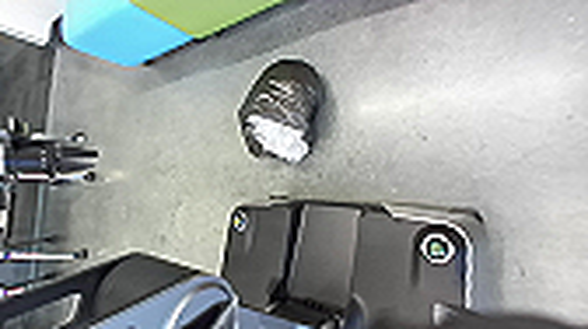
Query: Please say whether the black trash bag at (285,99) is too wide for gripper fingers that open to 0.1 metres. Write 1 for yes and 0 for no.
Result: 1
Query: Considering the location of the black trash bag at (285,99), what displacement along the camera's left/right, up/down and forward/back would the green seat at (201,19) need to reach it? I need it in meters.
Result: 0.350 right, 0.390 down and 0.296 back
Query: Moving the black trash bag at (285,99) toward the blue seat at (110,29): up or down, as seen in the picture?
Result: up
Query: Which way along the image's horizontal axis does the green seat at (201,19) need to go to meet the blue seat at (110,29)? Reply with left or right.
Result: left
